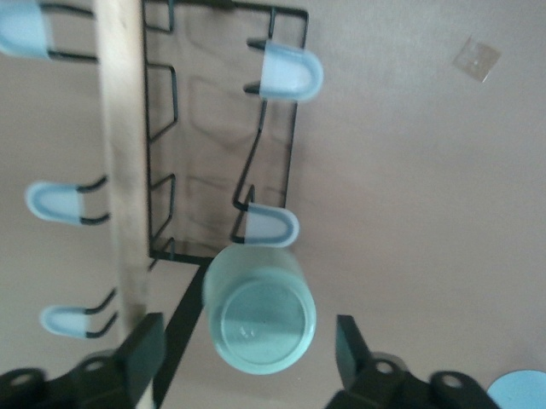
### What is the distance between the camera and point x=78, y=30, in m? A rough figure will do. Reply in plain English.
From the viewpoint of this photo, point x=78, y=30 is 0.27m away.

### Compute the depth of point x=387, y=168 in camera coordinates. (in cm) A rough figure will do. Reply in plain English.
From the viewpoint of this photo, point x=387, y=168 is 29cm away.

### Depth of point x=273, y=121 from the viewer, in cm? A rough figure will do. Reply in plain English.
The camera sees point x=273, y=121 at a depth of 28cm.

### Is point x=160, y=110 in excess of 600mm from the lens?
No.

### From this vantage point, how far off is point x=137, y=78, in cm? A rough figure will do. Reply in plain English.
From the lens, point x=137, y=78 is about 11cm away.

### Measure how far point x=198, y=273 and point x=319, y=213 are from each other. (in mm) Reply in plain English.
The vector from point x=198, y=273 to point x=319, y=213 has a length of 123mm.

